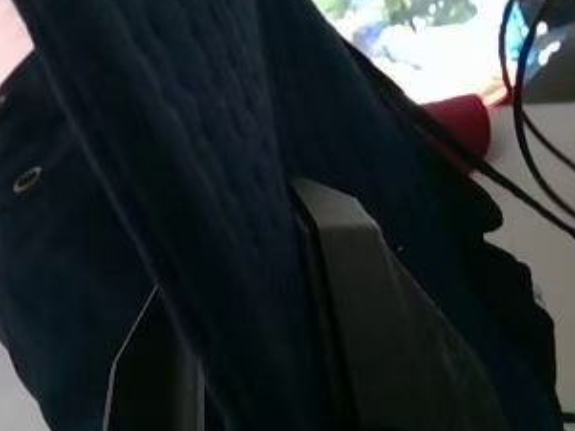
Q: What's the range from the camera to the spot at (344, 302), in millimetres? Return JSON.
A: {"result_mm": 73}
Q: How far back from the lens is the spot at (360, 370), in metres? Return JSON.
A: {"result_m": 0.068}
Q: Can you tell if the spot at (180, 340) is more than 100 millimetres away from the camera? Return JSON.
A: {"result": false}
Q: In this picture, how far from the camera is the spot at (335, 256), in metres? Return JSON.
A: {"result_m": 0.076}
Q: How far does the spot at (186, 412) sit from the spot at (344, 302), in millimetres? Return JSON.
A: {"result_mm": 18}
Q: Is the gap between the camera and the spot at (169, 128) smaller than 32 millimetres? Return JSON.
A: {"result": false}
